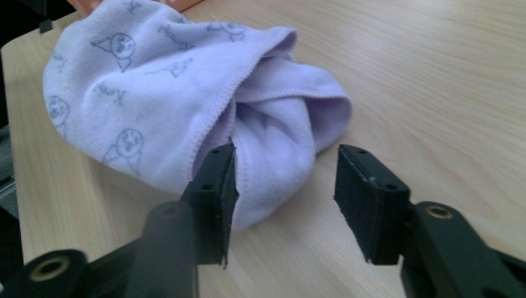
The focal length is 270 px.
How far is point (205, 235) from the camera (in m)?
0.075
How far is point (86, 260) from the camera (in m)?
0.057
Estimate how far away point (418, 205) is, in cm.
6.9
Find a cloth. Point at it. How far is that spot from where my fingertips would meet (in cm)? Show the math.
Where the fingertips would meet: at (283, 164), depth ≈ 11.2 cm
Cloth: at (154, 93), depth ≈ 14.5 cm
Forward = object depth - fingertip depth = 14.5 - 11.2 = 3.3 cm
Right of the fingertips ≈ -6.7 cm
Down from the fingertips ≈ -3.6 cm
Distance = √(forward² + right² + down²) = √(3.3² + (-6.7)² + (-3.6)²) = 8.3 cm
